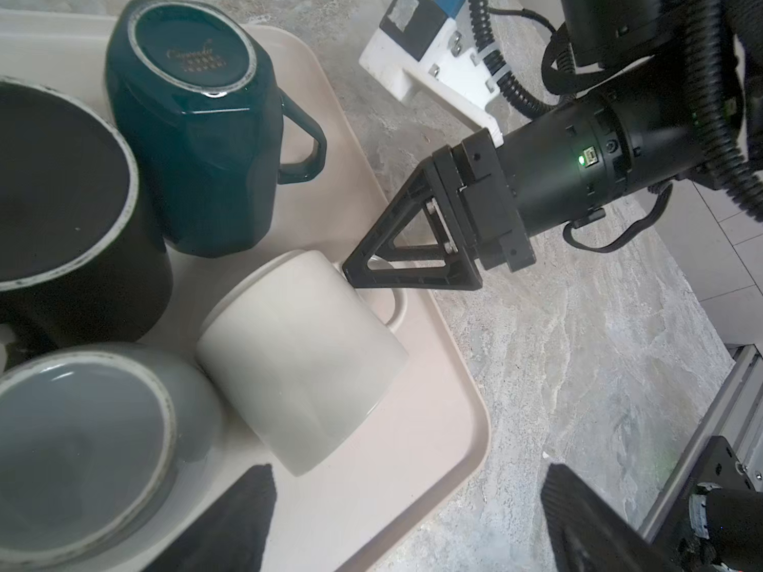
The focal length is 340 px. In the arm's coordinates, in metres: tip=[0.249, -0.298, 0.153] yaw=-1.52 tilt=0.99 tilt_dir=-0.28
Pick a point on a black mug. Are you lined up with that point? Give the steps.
Black mug: at (23, 196)
Going straight down, the gripper lands at: (311, 463)
Error right in the picture: about -0.125 m
Error up in the picture: about 0.078 m
Picture right, in the arm's axes = (cos(yaw), sin(yaw)) = (cos(-1.52), sin(-1.52)) = (0.051, -0.999)
Picture up, in the arm's axes = (-sin(yaw), cos(yaw)) = (0.999, 0.051)
Move = error right * picture right + error up * picture up = -0.125 * (0.051, -0.999) + 0.078 * (0.999, 0.051) = (0.072, 0.129) m
Goal = tip + move = (0.249, -0.298) + (0.072, 0.129) = (0.321, -0.169) m
Length of the move = sqrt(0.072^2 + 0.129^2) = 0.148 m
Lined up (within 0.02 m)? 0.148 >= 0.02, so no
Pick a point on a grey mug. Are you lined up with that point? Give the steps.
Grey mug: at (55, 452)
Going straight down, the gripper lands at: (311, 463)
Error right in the picture: about -0.091 m
Error up in the picture: about 0.005 m
Picture right, in the arm's axes = (cos(yaw), sin(yaw)) = (cos(-1.52), sin(-1.52)) = (0.051, -0.999)
Picture up, in the arm's axes = (-sin(yaw), cos(yaw)) = (0.999, 0.051)
Move = error right * picture right + error up * picture up = -0.091 * (0.051, -0.999) + 0.005 * (0.999, 0.051) = (0.000, 0.091) m
Goal = tip + move = (0.249, -0.298) + (0.000, 0.091) = (0.249, -0.207) m
Length of the move = sqrt(0.000^2 + 0.091^2) = 0.091 m
Lined up (within 0.02 m)? 0.091 >= 0.02, so no
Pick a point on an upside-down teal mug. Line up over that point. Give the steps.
Upside-down teal mug: at (194, 132)
Going straight down, the gripper lands at: (311, 463)
Error right in the picture: about -0.083 m
Error up in the picture: about 0.118 m
Picture right, in the arm's axes = (cos(yaw), sin(yaw)) = (cos(-1.52), sin(-1.52)) = (0.051, -0.999)
Picture up, in the arm's axes = (-sin(yaw), cos(yaw)) = (0.999, 0.051)
Move = error right * picture right + error up * picture up = -0.083 * (0.051, -0.999) + 0.118 * (0.999, 0.051) = (0.114, 0.089) m
Goal = tip + move = (0.249, -0.298) + (0.114, 0.089) = (0.363, -0.209) m
Length of the move = sqrt(0.114^2 + 0.089^2) = 0.145 m
Lined up already (within 0.02 m)? 0.145 >= 0.02, so no
